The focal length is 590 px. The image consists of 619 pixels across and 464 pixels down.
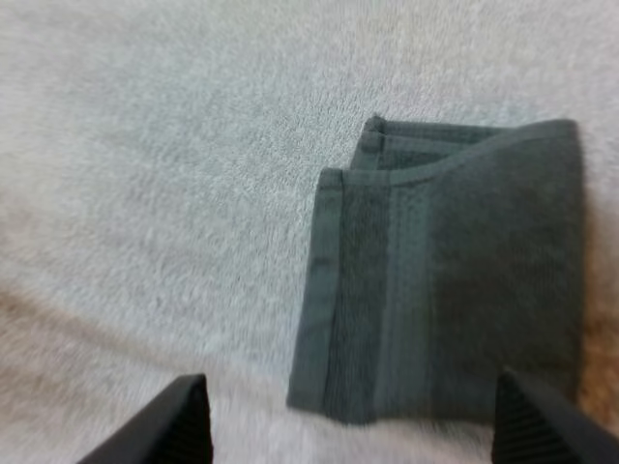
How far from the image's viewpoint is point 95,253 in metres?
0.387

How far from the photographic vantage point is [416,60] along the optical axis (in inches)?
12.84

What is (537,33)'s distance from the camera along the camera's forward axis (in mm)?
305

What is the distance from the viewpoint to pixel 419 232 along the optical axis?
304 millimetres

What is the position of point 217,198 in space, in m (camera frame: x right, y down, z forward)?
(-0.061, -0.026, 0.363)

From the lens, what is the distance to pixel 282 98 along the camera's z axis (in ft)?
1.165

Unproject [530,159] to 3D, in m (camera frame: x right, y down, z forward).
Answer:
(0.105, -0.040, 0.292)

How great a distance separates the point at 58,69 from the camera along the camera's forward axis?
0.414 meters

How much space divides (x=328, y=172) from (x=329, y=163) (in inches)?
0.52

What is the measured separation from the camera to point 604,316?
28.3 cm

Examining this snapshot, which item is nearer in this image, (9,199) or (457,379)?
(457,379)

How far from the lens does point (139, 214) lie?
1.245 feet

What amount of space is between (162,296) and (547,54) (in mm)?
258

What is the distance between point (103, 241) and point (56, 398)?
10.6 cm

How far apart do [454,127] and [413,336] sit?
0.113m

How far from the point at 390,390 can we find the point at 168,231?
0.557 feet

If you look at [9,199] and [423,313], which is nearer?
[423,313]

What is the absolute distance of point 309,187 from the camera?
343 mm

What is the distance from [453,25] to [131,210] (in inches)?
8.85

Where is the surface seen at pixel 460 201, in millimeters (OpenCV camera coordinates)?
(73, -20, 298)
